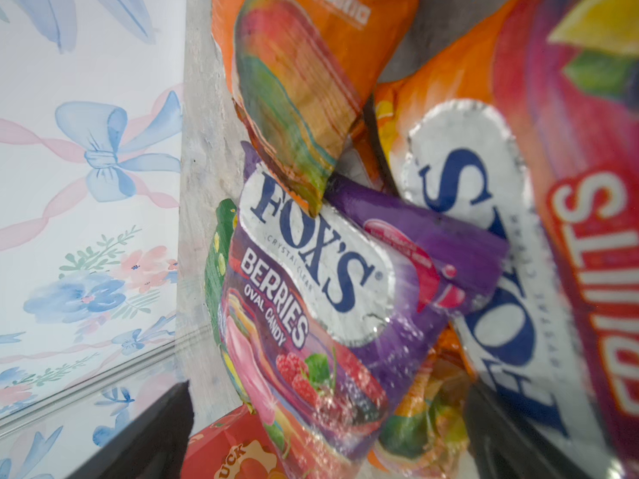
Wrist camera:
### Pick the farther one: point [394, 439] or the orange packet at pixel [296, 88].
point [394, 439]

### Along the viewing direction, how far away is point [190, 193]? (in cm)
about 36.2 cm

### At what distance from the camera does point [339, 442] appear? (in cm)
about 11.0 cm

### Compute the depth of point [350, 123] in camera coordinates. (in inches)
about 3.7 in

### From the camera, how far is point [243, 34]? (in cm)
about 10.7 cm

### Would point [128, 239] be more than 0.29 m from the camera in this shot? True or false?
true

